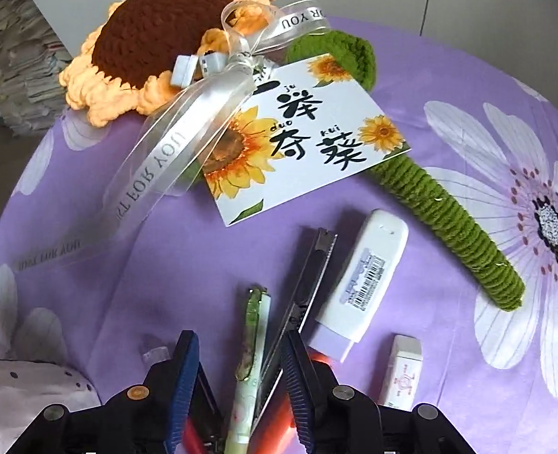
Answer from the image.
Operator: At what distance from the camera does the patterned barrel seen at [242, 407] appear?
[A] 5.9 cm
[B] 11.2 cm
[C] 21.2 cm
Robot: B
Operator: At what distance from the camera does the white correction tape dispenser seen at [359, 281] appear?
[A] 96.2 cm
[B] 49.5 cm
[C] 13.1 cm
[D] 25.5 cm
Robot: C
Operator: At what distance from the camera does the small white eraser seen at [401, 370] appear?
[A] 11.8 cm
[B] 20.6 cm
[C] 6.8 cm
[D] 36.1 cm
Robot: A
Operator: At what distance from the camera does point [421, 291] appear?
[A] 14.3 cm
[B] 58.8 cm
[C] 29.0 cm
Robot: A
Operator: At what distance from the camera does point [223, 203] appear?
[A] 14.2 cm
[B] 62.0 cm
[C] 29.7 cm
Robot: A
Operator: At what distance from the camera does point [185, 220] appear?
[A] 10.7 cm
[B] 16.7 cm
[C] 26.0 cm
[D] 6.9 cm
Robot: B
